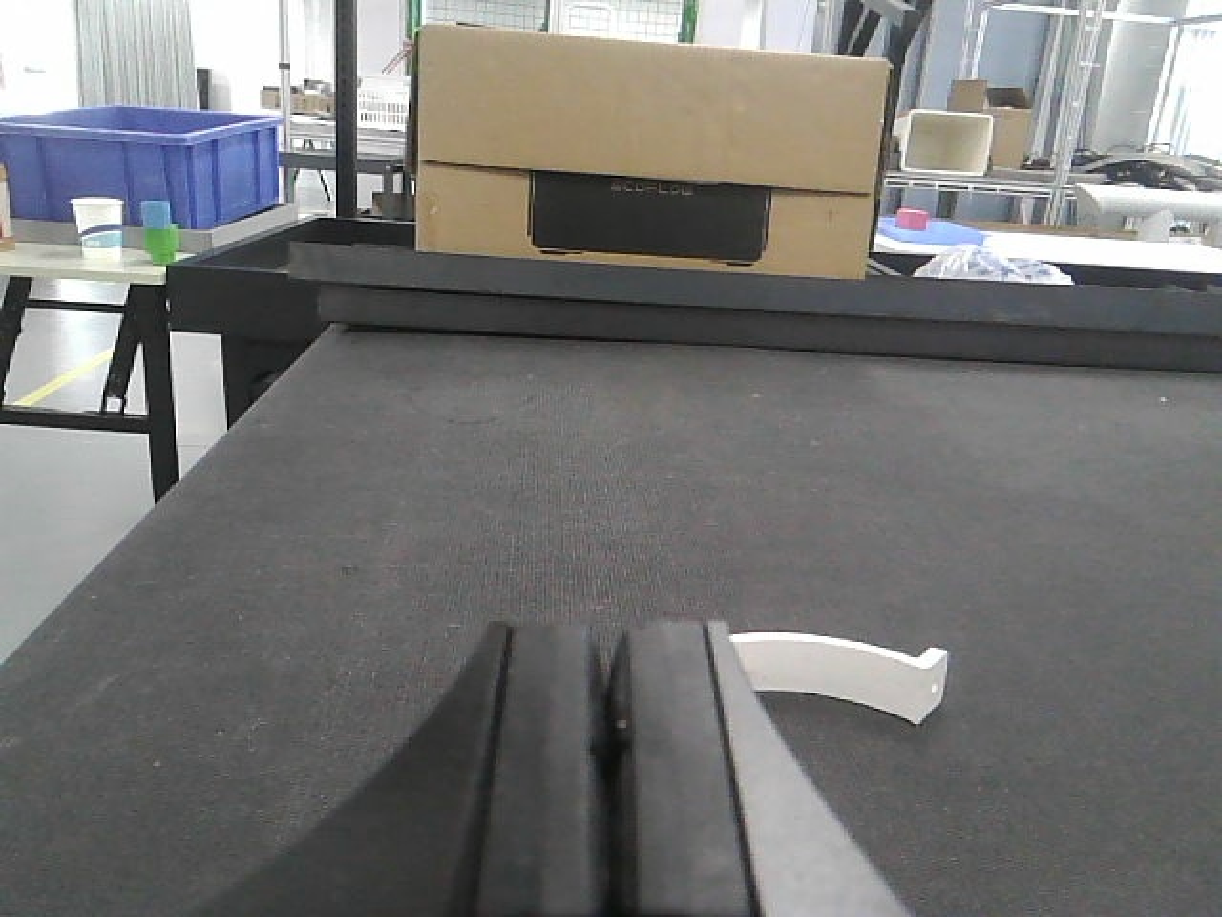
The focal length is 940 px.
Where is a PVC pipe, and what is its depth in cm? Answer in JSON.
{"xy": [841, 669], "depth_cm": 38.9}
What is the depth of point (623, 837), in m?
0.077
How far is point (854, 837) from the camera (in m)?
0.314
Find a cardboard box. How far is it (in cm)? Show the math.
Pixel: (650, 151)
Opposite edges: (419, 137), (878, 169)
Size in pixels = √((878 - 419)² + (169 - 137)²) = 460 px
True size ≈ 45.2 cm
Distance from the camera = focal length × true size / size in pixels = 940 × 45.2 / 460 = 92.4 cm
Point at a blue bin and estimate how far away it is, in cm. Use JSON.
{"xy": [140, 161], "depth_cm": 135.8}
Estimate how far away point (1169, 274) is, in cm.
185.8
